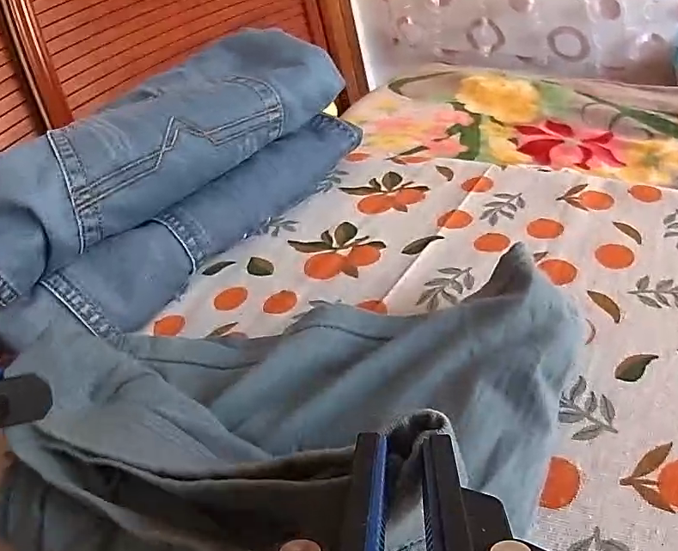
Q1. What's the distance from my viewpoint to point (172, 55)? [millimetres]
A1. ~861 mm.

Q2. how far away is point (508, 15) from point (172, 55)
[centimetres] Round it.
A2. ~125 cm.

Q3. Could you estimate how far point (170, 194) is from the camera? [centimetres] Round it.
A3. ~29 cm.

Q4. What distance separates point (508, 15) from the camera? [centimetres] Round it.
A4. ~162 cm.

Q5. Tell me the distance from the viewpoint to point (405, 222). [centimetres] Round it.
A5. ~30 cm.

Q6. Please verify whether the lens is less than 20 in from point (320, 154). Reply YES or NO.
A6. YES.

